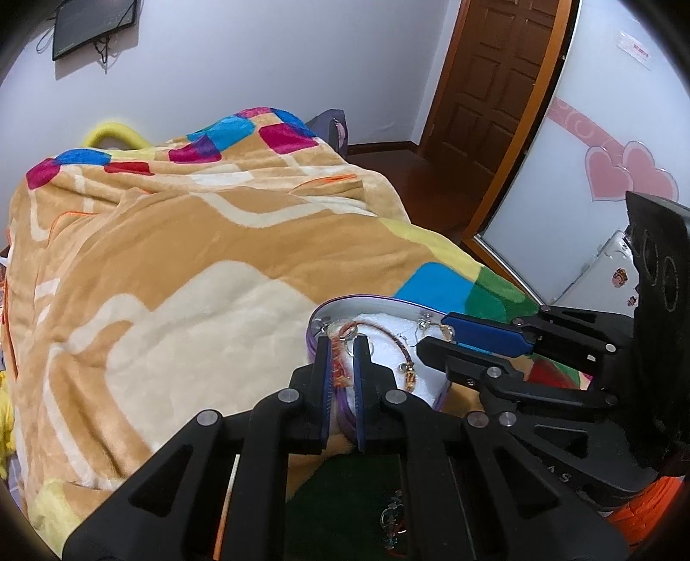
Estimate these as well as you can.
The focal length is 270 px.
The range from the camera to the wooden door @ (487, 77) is 1158 mm.
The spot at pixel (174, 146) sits 486 mm from the camera.
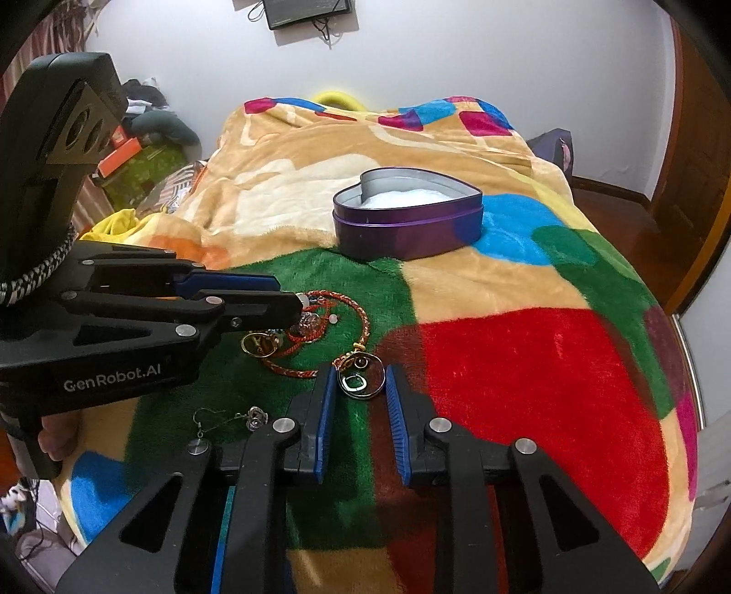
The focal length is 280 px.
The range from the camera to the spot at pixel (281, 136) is 363 mm.
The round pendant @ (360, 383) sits 121 mm from the camera.
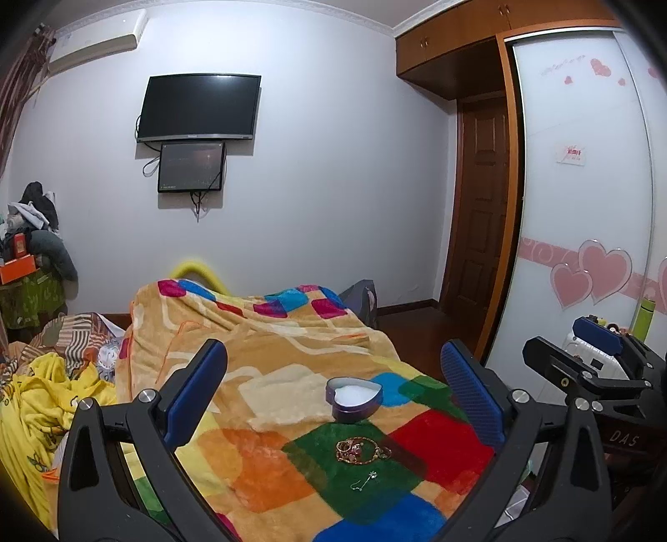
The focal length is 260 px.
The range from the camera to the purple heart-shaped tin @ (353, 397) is 411 mm.
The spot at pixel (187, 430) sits 66 mm from the camera.
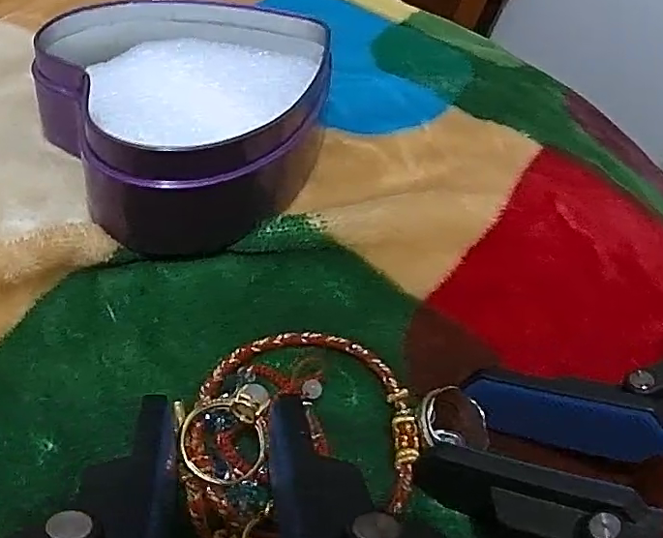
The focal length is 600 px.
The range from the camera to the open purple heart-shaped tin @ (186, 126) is 155 mm.
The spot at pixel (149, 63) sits 192 mm from the camera.
